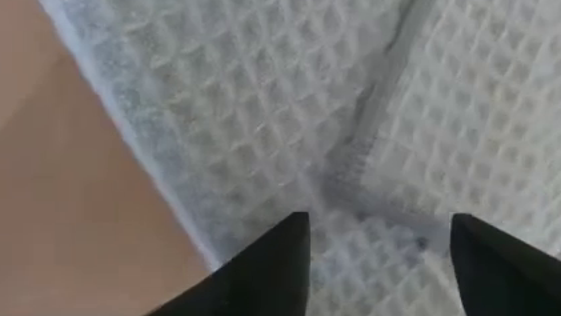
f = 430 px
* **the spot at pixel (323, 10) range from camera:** 10.4 cm
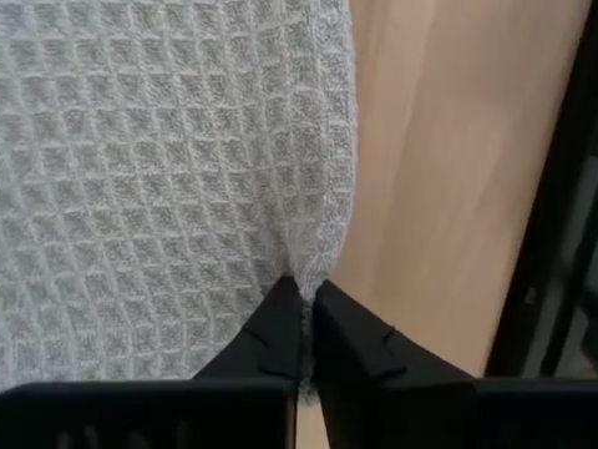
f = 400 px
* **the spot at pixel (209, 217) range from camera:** 9.8 cm
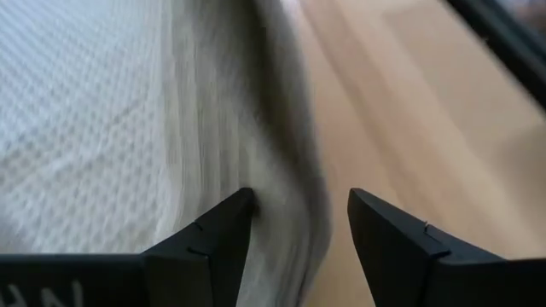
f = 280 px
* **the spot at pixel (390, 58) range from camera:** 17.2 cm
